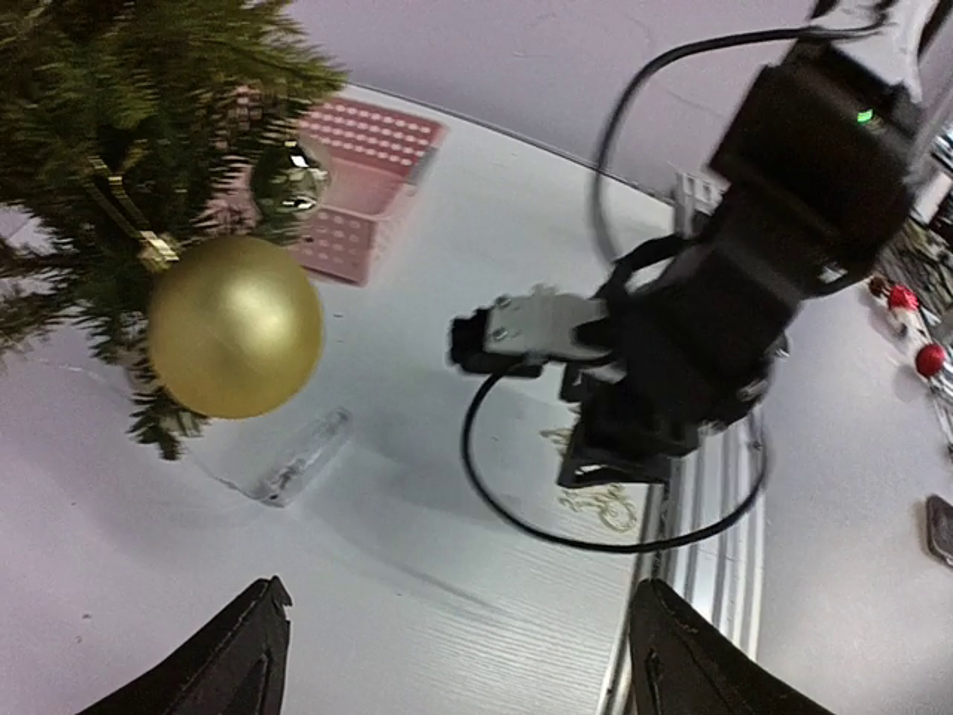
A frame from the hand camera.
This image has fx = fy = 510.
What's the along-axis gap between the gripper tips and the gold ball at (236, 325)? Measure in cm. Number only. 5.8
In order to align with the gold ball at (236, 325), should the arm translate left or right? left
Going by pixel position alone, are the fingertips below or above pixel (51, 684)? above
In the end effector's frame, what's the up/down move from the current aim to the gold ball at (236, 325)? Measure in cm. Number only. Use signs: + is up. 3.8
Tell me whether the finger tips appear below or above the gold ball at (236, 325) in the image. below
